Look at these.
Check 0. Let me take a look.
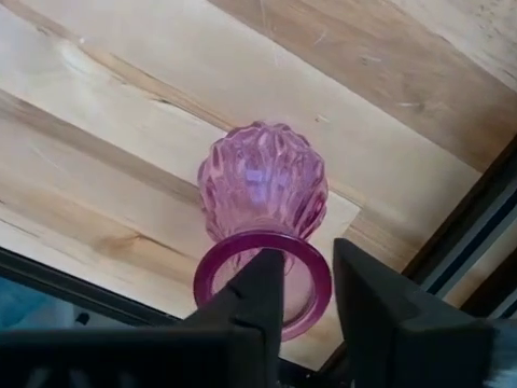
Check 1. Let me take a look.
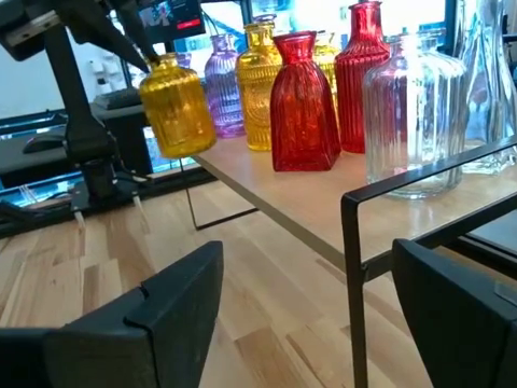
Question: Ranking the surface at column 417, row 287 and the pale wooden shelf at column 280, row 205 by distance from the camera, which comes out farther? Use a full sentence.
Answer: In this photo, of the surface at column 417, row 287 and the pale wooden shelf at column 280, row 205, the more distant one is the pale wooden shelf at column 280, row 205.

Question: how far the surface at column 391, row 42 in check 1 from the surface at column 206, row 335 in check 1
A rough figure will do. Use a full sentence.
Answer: The vector from the surface at column 391, row 42 in check 1 to the surface at column 206, row 335 in check 1 has a length of 20 cm.

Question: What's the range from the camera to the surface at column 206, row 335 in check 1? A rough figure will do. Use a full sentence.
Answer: From where the picture was taken, the surface at column 206, row 335 in check 1 is about 9 cm away.

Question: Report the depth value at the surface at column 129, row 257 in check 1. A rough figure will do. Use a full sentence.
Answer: The distance from the camera to the surface at column 129, row 257 in check 1 is 51 cm.

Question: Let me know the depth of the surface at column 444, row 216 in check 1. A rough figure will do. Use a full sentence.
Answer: Looking through the camera, the surface at column 444, row 216 in check 1 is about 19 cm away.

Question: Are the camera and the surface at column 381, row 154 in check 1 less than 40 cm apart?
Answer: yes

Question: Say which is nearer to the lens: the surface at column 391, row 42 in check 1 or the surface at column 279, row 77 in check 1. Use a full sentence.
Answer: Comparing how far the surface at column 391, row 42 in check 1 and the surface at column 279, row 77 in check 1 are from the camera, the nearer is the surface at column 391, row 42 in check 1.

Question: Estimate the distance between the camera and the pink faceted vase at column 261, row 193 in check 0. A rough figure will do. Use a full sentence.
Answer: The camera depth at the pink faceted vase at column 261, row 193 in check 0 is 13 cm.

